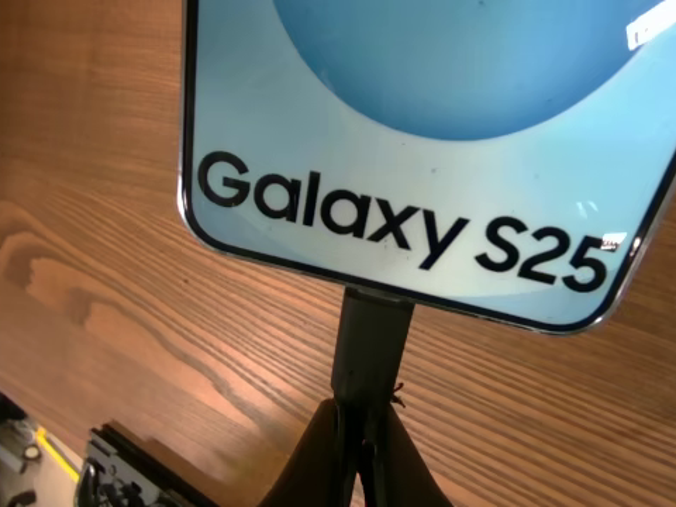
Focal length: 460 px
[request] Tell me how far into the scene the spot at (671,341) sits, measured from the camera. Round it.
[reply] approximately 25 cm
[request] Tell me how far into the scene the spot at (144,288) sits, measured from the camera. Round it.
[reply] approximately 47 cm
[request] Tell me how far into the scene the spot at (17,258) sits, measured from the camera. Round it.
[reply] approximately 59 cm
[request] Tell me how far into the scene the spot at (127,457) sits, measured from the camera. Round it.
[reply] approximately 46 cm
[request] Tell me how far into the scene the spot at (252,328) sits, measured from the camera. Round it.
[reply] approximately 40 cm
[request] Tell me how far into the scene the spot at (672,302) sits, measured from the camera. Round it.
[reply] approximately 25 cm
